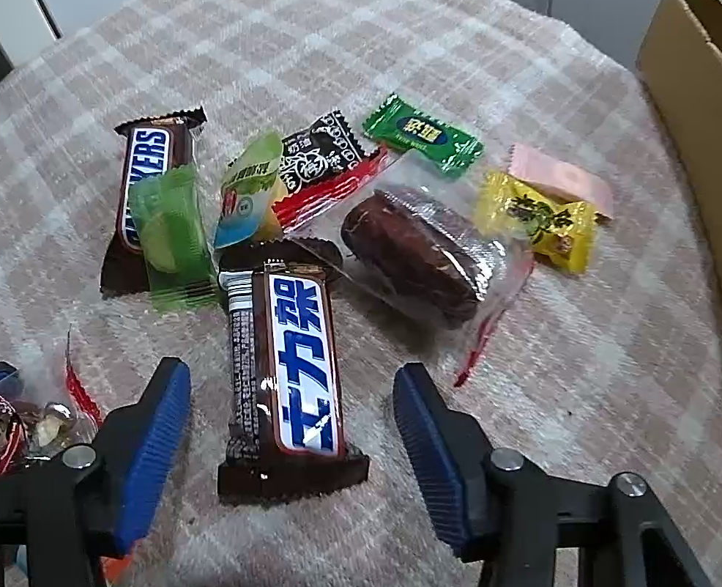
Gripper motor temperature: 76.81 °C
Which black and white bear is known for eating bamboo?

The giant panda

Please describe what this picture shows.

Several snacks in colourful wrappers, including brown bars and small green, yellow, pink and black pieces, lie on a plaid cloth in front of a black gripper with blue finger pads.

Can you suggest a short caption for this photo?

A robot gripper reaches toward an assortment of wrapped sweets on a checked cloth.

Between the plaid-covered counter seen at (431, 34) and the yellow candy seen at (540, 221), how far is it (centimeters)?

about 12.8 centimeters

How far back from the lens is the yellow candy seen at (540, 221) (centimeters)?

about 15.4 centimeters

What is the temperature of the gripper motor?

76.81 °C

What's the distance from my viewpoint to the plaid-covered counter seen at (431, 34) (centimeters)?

about 21.2 centimeters

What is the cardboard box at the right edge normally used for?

It is normally used for storing or carrying things.

